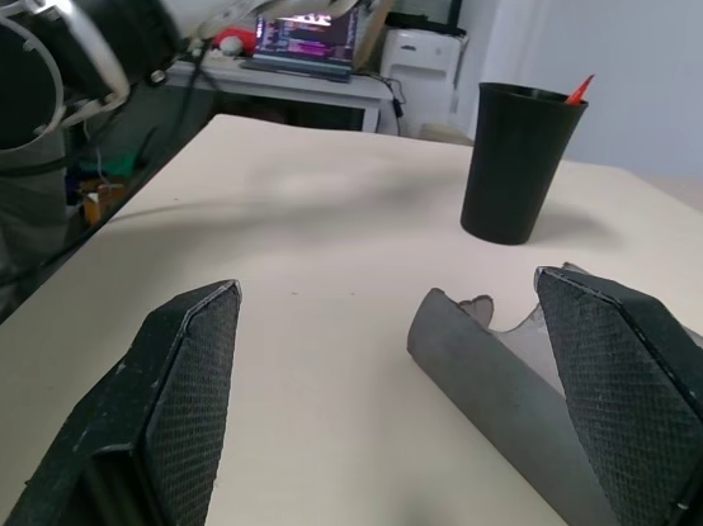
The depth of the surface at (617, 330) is 76 mm.
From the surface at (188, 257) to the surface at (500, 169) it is 239 mm.
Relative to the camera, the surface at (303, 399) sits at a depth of 220 mm.
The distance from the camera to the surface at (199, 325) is 77 mm.
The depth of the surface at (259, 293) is 292 mm.
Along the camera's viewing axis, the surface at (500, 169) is 385 mm out.
